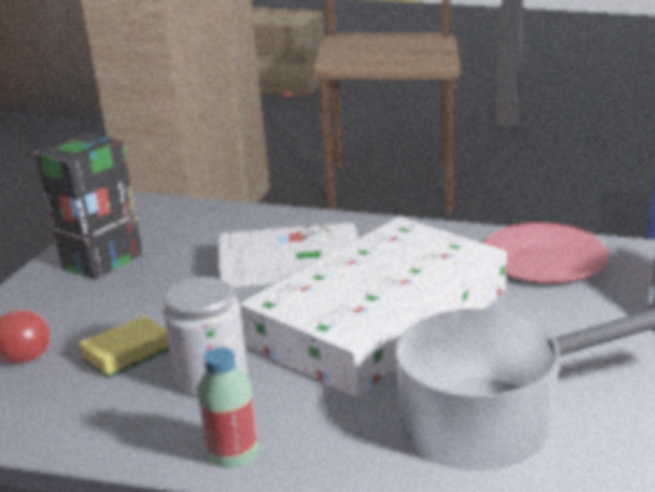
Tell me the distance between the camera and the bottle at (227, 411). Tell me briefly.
93 cm, roughly.
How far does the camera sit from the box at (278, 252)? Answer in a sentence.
It's roughly 130 cm from the lens.
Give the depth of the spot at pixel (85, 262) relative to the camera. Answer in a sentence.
The camera is 133 cm from the spot at pixel (85, 262).
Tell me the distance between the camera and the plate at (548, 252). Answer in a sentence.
I'd say 134 cm.
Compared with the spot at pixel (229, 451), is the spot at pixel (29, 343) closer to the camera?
nope
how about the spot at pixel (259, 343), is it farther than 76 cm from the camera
yep
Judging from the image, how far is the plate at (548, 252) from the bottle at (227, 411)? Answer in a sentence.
That's roughly 61 cm.
